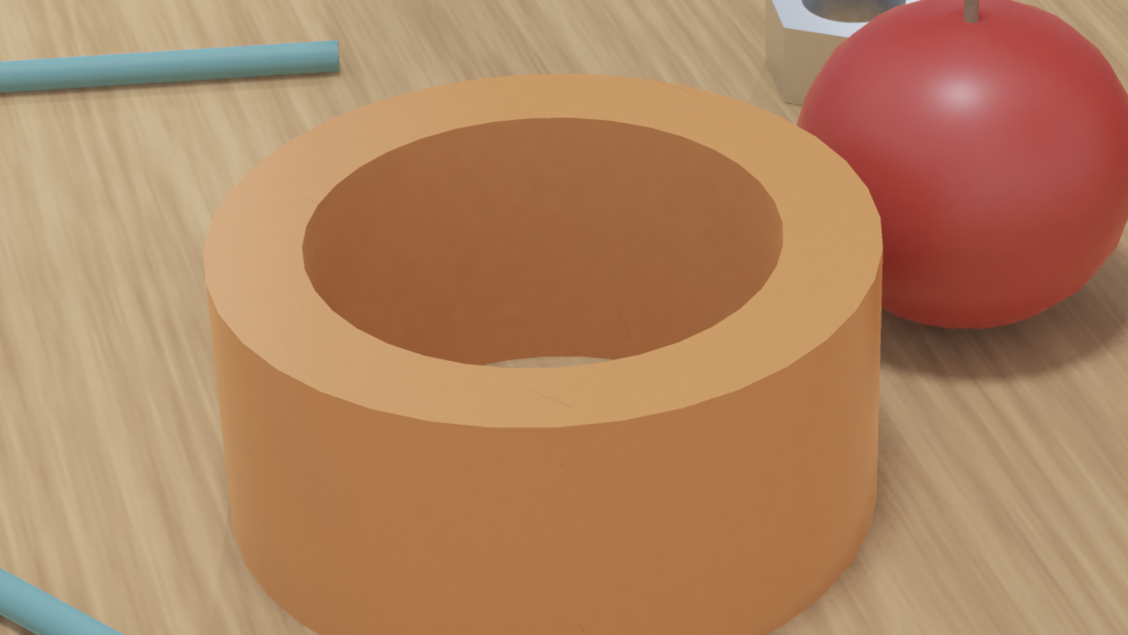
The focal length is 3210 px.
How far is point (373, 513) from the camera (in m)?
0.477
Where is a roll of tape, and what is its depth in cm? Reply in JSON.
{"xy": [555, 461], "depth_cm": 46.4}
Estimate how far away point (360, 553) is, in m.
0.483
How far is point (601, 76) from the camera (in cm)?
55.0
